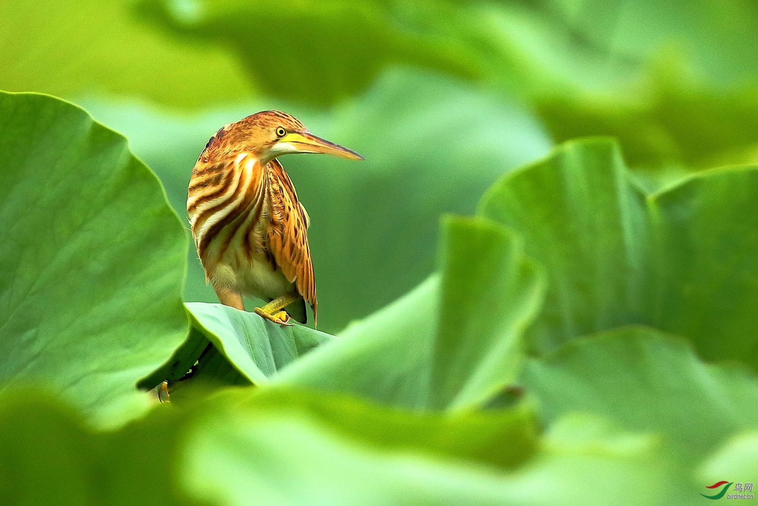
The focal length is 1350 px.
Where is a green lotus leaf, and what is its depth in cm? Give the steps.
Position in the image: (439, 328)
Edge pixels: (279, 383), (536, 267)
Apparent size = sqrt((536 - 279)^2 + (383 - 267)^2) = 282 px
True size ≈ 16.0 cm
Distance from the camera = focal length * true size / apparent size = 1350 * 16.0 / 282 = 76.6 cm
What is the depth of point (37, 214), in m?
0.873
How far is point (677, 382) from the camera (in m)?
0.784
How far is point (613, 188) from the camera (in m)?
0.873
